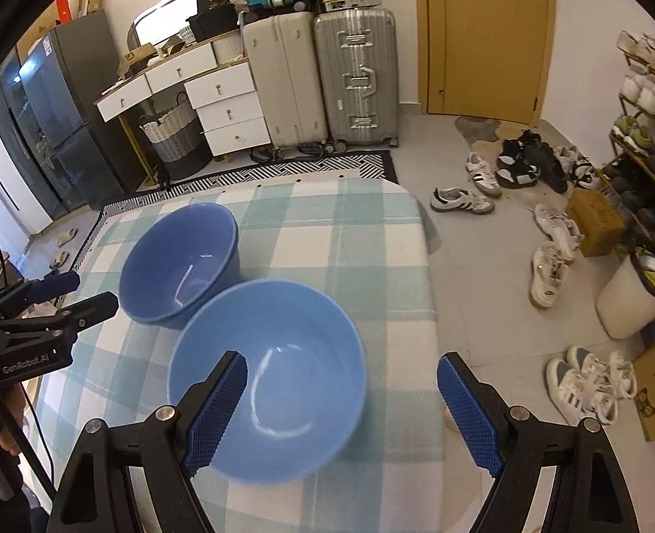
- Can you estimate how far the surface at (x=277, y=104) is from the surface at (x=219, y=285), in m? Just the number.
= 1.34
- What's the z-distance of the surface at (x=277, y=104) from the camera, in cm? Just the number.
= 130
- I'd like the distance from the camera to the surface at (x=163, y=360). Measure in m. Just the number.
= 0.33
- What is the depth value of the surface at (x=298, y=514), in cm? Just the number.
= 20
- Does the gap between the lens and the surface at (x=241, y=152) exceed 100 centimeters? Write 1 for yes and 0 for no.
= 1
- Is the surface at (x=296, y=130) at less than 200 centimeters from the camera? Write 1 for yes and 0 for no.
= 1
